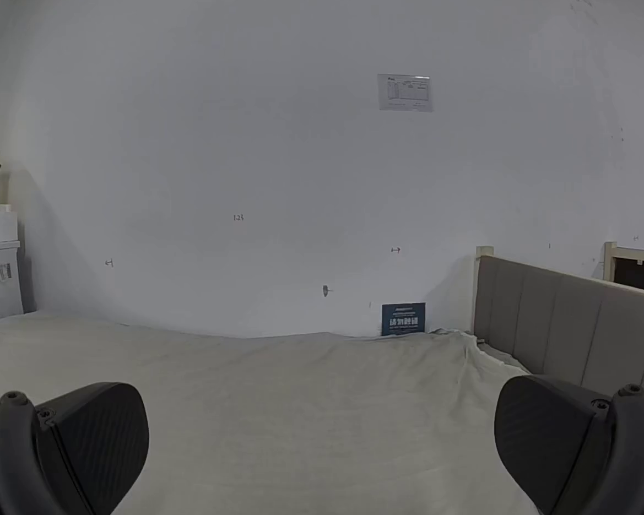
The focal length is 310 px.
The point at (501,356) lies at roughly 801 mm from the camera.
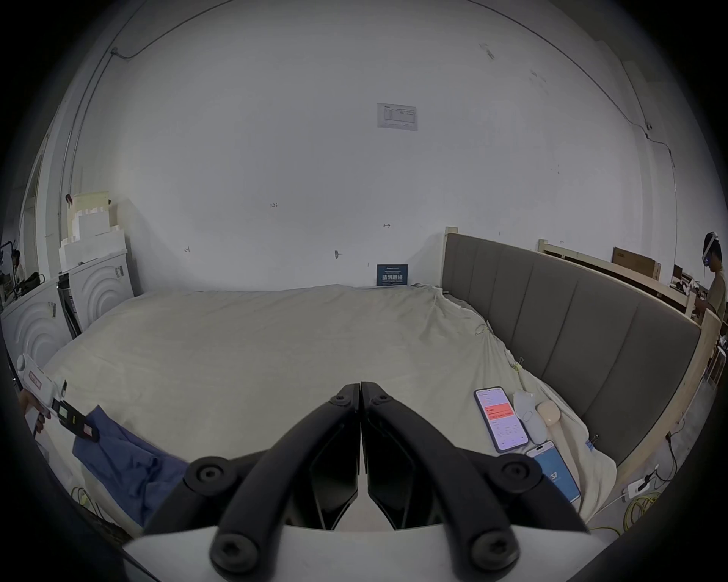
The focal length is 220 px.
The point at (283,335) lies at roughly 666 mm from the camera.
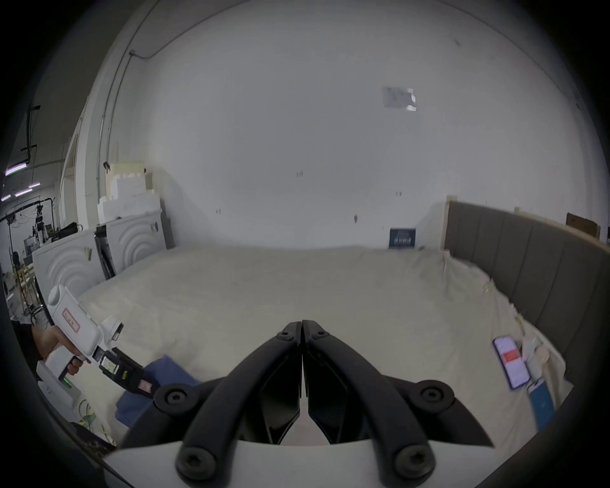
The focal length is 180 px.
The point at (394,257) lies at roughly 878 mm from the camera.
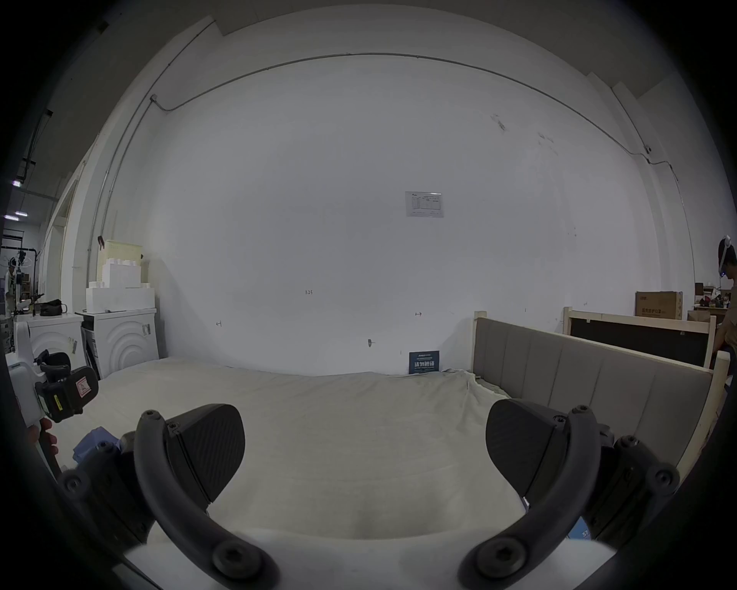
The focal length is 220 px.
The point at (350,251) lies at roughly 1194 mm from the camera.
